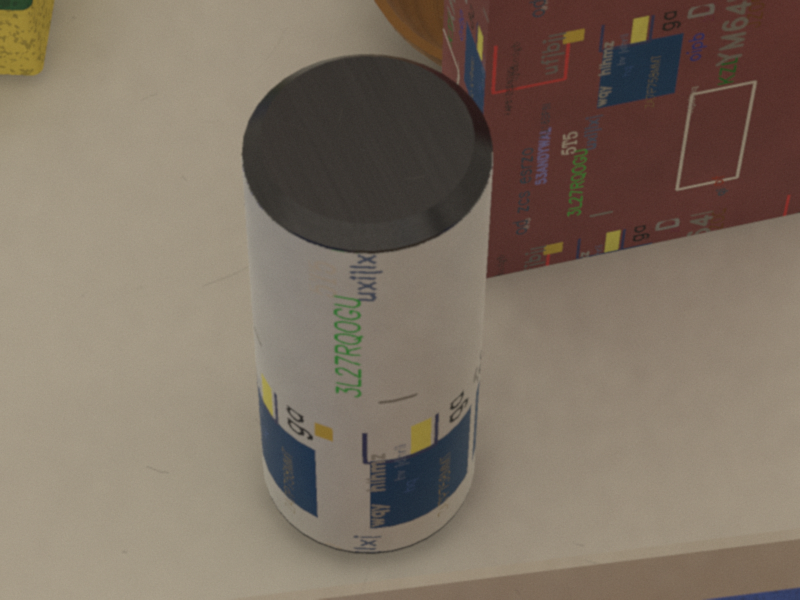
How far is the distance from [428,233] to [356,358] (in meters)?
0.043

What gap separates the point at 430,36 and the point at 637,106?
10.1 centimetres

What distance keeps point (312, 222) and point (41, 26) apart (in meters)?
0.213

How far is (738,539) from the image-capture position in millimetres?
630

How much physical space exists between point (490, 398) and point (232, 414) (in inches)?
2.62

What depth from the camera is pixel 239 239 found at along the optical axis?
68.1 centimetres

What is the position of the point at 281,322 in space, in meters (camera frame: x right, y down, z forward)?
(-0.026, 0.005, 0.552)

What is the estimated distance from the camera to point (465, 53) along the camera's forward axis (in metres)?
0.621

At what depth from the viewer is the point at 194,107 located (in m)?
0.707

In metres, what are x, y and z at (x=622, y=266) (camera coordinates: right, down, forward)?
(0.060, -0.009, 0.677)

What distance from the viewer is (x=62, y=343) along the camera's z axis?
2.168ft

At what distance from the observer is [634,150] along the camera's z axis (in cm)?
64.3

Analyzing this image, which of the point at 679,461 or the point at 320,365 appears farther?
the point at 679,461

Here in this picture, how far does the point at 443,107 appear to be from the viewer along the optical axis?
0.535 m

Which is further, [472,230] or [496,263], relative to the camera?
[496,263]

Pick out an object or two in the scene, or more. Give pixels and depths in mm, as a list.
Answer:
- can [367, 296]: 531 mm

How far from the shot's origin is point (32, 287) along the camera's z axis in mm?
671

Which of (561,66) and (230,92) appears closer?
(561,66)
